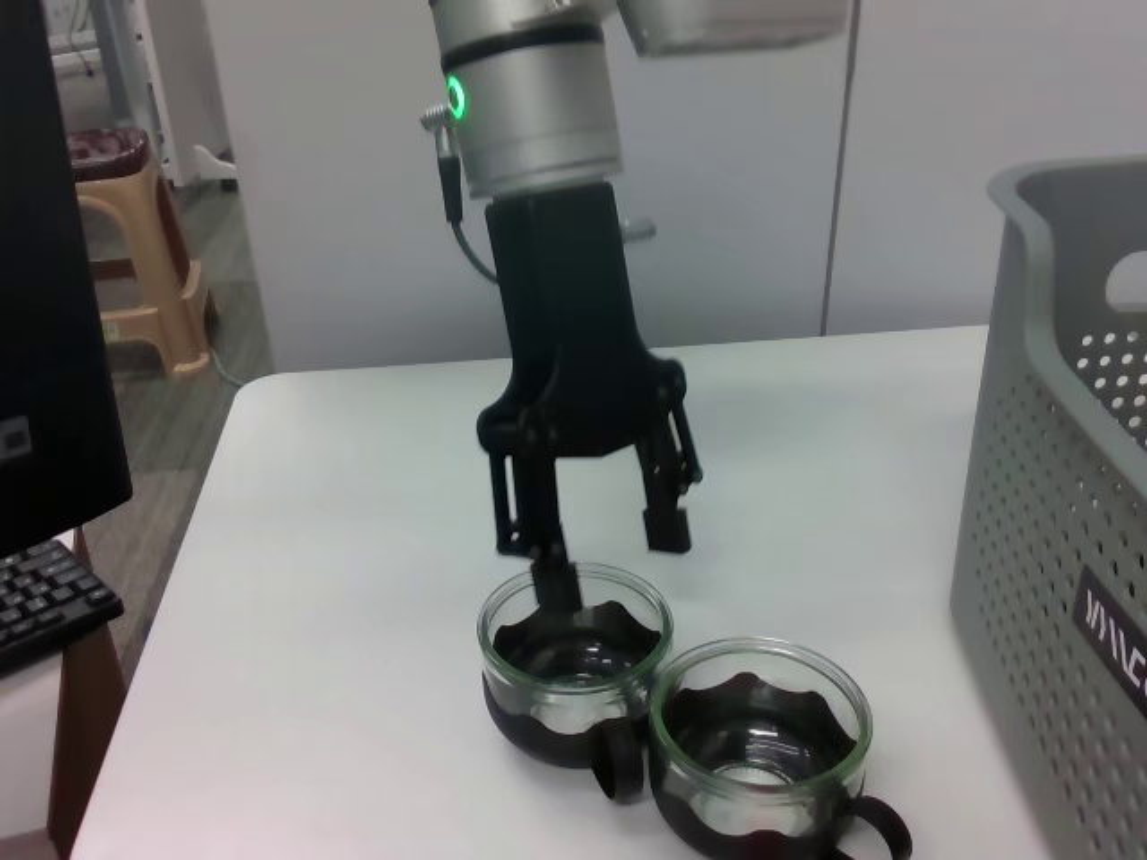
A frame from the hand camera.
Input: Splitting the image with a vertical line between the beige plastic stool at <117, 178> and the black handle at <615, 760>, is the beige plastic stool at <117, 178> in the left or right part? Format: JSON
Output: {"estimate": "left"}
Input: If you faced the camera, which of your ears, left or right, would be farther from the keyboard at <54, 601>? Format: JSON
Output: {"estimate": "left"}
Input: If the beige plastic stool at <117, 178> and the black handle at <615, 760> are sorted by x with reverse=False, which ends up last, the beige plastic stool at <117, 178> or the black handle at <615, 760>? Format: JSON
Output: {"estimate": "the black handle"}
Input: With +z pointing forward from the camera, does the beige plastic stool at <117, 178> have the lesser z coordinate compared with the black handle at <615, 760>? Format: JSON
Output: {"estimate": "no"}
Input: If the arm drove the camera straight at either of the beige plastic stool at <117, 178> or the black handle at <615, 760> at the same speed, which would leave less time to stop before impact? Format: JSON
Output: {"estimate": "the black handle"}
